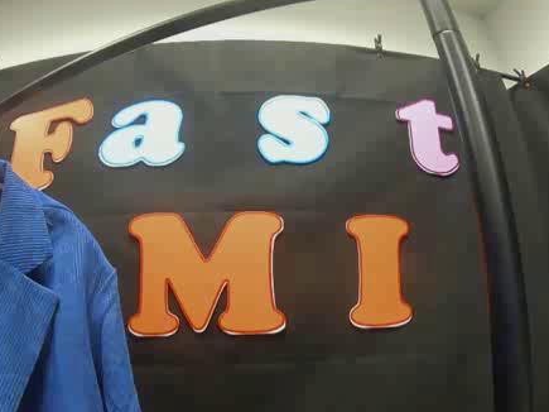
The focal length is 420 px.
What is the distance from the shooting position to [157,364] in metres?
0.857

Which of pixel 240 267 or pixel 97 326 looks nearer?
pixel 97 326

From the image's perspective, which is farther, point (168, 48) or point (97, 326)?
point (168, 48)

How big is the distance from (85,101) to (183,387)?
943mm

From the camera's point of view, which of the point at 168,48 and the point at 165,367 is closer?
the point at 165,367

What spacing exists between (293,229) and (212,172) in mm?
265

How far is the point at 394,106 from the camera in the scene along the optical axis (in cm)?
118.1

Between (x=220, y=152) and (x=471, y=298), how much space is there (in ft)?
2.657

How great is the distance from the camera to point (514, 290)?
0.493 feet

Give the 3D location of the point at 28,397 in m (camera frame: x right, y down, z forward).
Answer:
(-0.280, 0.208, 0.338)

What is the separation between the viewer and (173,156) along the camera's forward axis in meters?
1.052

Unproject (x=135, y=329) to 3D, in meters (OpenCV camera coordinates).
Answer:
(-0.337, 0.309, 0.885)

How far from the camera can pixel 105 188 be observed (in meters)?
0.997

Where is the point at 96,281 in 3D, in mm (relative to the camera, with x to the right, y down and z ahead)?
(-210, 88, 439)

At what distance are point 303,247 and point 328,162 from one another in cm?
27.2

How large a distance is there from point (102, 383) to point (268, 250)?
0.626m

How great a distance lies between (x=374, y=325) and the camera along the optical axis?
3.112ft

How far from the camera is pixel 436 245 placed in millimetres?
1034

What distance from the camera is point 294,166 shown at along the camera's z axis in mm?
1068

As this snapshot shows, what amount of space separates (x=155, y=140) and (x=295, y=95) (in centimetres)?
41.6

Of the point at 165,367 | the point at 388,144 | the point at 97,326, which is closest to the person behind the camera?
the point at 97,326

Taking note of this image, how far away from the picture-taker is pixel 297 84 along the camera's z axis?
3.880ft

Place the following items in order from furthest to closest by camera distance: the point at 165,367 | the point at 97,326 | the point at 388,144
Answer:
the point at 388,144 → the point at 165,367 → the point at 97,326
